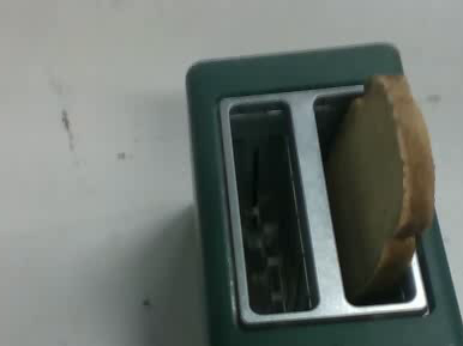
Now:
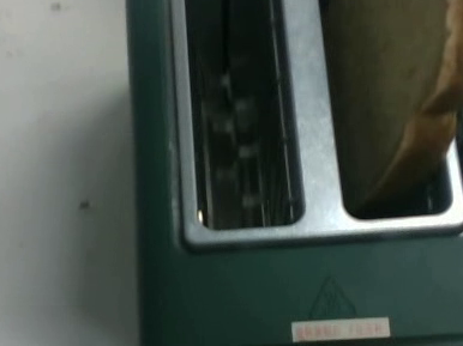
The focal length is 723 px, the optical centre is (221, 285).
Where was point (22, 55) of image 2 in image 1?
[96, 191]
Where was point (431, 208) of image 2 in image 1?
[404, 298]
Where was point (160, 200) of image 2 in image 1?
[223, 295]
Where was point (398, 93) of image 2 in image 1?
[377, 225]
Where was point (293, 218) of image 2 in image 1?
[311, 306]
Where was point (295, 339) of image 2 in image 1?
out of view
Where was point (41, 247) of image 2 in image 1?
[113, 335]
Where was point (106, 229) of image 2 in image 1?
[162, 320]
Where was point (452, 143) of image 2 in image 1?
[414, 255]
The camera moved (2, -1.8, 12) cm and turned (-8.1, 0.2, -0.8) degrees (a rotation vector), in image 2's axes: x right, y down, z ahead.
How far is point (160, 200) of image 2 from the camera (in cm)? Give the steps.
Match in image 1: (223, 295)
Lens distortion: small
Without the rotation = (223, 295) rotated by (8.1, -0.2, 0.8) degrees = (221, 192)
Disparity in x = 221 - 160 = 61 px
Pixels from centre = 221 - 221 = 0 px
Depth = (focal length × move right - pixels from centre × move ahead) / disparity = (723 × 2 - 0 × 12) / 61 = (1446 - 0) / 61 = 1446 / 61 = 23.7 cm
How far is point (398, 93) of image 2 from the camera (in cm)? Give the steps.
Match in image 1: (377, 225)
Lens distortion: small
Without the rotation = (377, 225) rotated by (8.1, -0.2, 0.8) degrees = (379, 122)
Disparity in y = 122 - 93 = 29 px
Pixels from centre = 122 - 285 = -163 px
Depth = (focal length × move down - pixels from centre × move ahead) / disparity = (723 × (-1.8) - (-163) × 12) / 29 = (-1301.4 - (-1956)) / 29 = 654.6 / 29 = 22.6 cm
